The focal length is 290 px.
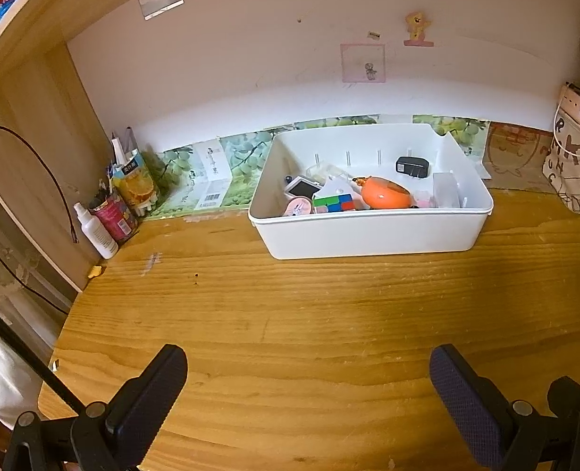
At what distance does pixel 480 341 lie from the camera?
0.859ft

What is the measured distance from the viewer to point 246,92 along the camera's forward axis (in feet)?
1.531

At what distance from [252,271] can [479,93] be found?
49.3 centimetres

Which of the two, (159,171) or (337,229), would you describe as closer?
(337,229)

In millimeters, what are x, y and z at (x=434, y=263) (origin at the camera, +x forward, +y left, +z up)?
(351, -192, -35)

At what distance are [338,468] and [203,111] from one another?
0.581m

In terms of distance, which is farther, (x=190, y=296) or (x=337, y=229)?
(x=190, y=296)

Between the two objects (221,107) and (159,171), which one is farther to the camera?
(159,171)

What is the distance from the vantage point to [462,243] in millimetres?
338

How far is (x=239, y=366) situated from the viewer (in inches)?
12.15

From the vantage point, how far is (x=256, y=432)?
0.248 metres

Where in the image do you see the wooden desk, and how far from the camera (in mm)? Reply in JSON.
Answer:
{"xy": [328, 326], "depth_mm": 322}

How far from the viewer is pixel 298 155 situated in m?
0.537

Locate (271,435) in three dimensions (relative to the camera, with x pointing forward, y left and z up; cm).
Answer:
(24.4, 2.1, -20.1)

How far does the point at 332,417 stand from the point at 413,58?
0.518m

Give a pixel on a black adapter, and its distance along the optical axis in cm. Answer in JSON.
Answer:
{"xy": [412, 167], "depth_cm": 47.7}

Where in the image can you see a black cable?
(60, 192)

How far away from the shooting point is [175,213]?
0.560 meters

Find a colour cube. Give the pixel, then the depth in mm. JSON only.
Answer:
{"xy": [335, 203], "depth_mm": 387}

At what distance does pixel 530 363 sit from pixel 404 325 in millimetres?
170

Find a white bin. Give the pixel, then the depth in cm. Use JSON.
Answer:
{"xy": [371, 236], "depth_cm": 34.9}

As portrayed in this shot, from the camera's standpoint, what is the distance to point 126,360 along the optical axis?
33.9 cm
